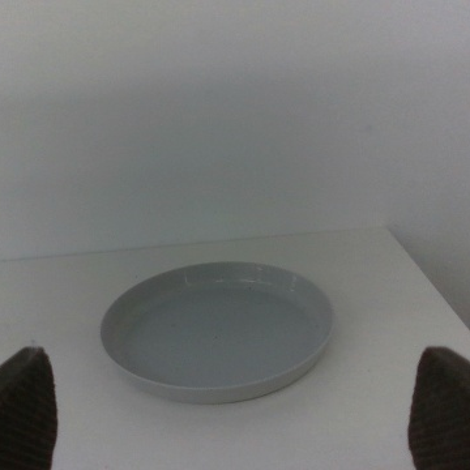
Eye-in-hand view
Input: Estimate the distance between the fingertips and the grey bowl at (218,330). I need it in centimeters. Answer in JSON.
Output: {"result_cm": 37.1}
